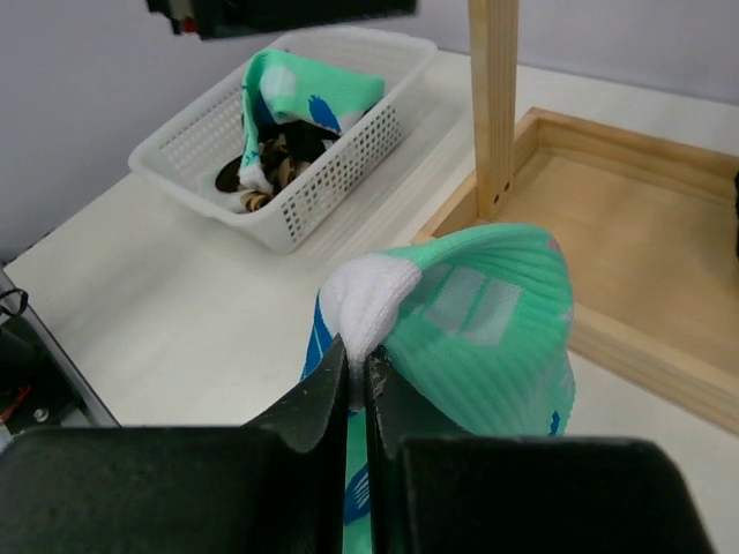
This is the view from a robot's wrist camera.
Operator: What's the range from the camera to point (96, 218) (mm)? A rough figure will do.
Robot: 682 mm
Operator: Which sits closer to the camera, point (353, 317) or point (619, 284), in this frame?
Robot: Point (353, 317)
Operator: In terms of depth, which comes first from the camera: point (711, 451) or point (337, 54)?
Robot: Point (711, 451)
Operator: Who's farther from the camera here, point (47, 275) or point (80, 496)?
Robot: Point (47, 275)
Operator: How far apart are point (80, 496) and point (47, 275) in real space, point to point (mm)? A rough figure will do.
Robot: 735 mm
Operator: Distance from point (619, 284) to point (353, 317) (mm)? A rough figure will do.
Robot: 375 mm
